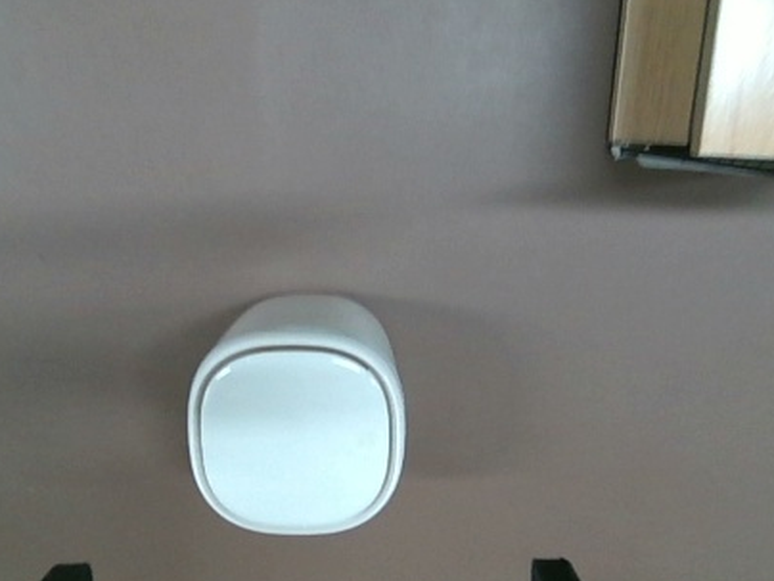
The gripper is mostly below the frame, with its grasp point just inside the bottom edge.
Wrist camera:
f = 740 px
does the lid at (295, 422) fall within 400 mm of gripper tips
yes
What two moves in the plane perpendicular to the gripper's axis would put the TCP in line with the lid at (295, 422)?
left: 35 mm, down: 59 mm
